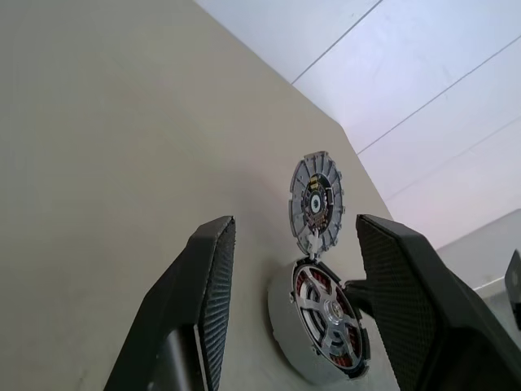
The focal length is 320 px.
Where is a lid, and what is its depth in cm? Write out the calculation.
Position in the image: (317, 208)
Edge pixels: (317, 152), (317, 256)
Apparent size = 256 - 152 = 104 px
Real size: about 8.4 cm
Distance = focal length * real size / apparent size = 320 * 8.4 / 104 = 25.8 cm
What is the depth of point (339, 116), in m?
0.77
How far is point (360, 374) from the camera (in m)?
0.22
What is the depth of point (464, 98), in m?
0.76
